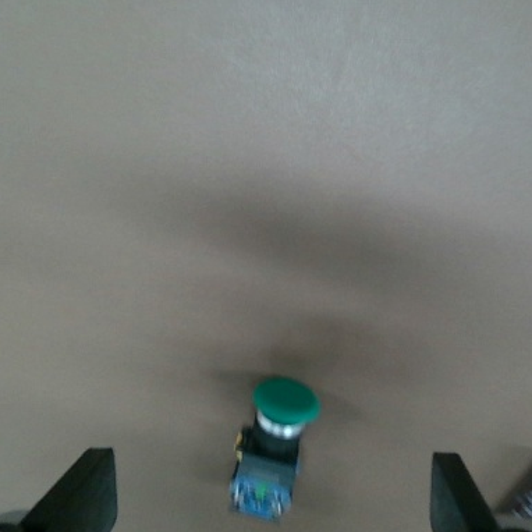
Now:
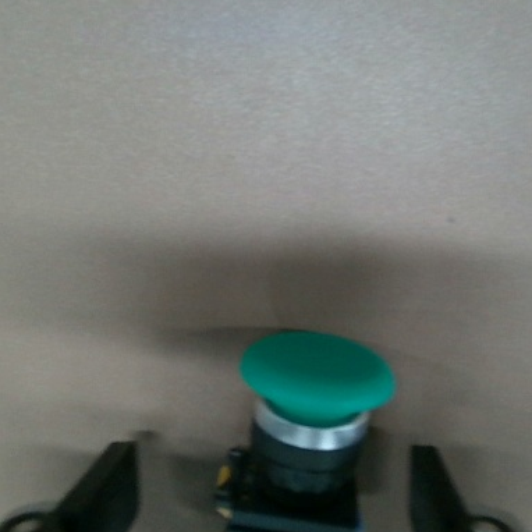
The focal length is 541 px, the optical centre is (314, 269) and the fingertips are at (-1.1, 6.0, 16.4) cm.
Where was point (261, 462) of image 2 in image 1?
[256, 436]
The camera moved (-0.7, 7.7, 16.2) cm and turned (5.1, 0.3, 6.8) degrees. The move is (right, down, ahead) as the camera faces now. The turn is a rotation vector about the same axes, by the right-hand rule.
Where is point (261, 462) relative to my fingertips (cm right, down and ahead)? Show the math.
Match in image 1: (256, 436)
Lens distortion: small
Without the rotation = (256, 436) rotated by (-5.1, -0.3, -6.8) degrees = (275, 497)
Parallax in y = 497 - 462 = 35 px
Pixels from centre = 497 - 269 = 228 px
Depth = (focal length * move down - pixels from centre * move ahead) / parallax = (541 * 7.7 - 228 * 16.2) / 35 = (4165.7 - 3693.6) / 35 = 472.1 / 35 = 13.5 cm
Right of the camera = (x - centre x) * depth / focal length = (261 - 314) * 13.5 / 541 = -1.3 cm
Down from the camera = (y - centre y) * depth / focal length = (462 - 269) * 13.5 / 541 = 4.8 cm
Offset = (right, down, depth) - fingertips = (-1.3, 4.8, 13.5) - (-1.1, 6.0, 16.4) = (-0.2, -1.2, -2.9) cm
Between the fingers? maybe
